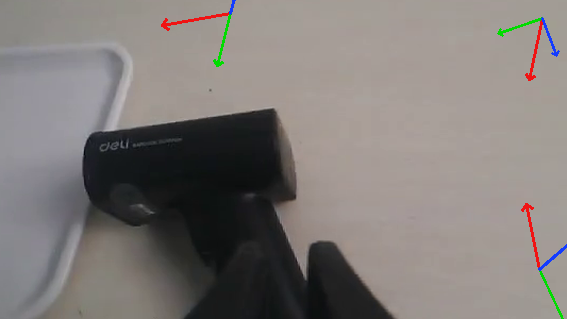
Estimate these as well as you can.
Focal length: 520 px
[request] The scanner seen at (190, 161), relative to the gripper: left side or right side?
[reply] left
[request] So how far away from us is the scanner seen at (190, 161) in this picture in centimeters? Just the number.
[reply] 24.4
